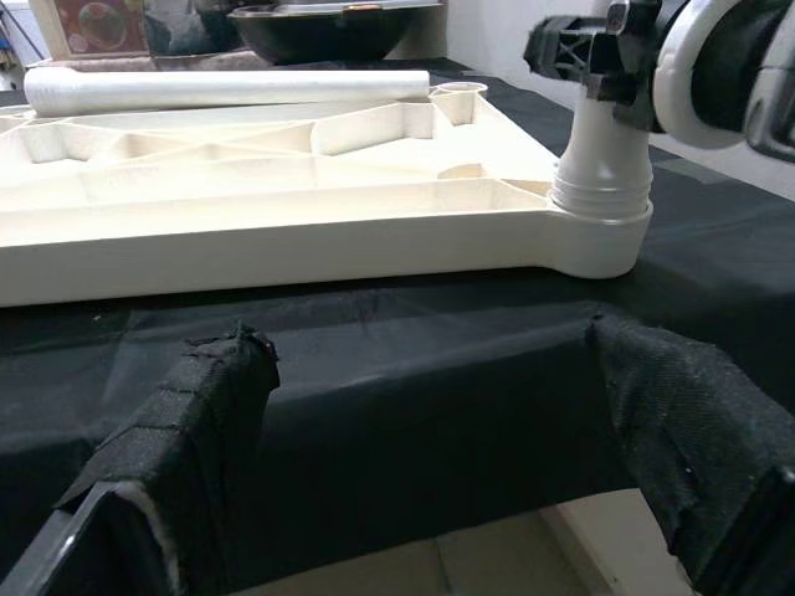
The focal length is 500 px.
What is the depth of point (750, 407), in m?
0.065
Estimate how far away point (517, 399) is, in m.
0.219
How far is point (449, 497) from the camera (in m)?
0.230
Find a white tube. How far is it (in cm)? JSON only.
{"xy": [59, 92], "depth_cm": 44.8}
